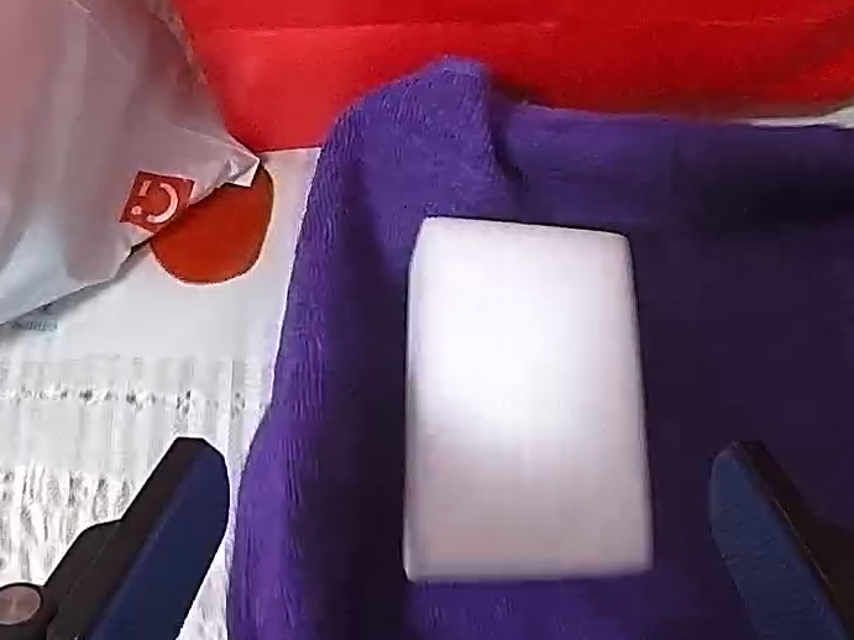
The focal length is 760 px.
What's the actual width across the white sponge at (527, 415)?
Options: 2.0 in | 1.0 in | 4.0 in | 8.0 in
2.0 in
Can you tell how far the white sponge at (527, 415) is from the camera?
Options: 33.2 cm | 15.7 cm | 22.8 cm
15.7 cm
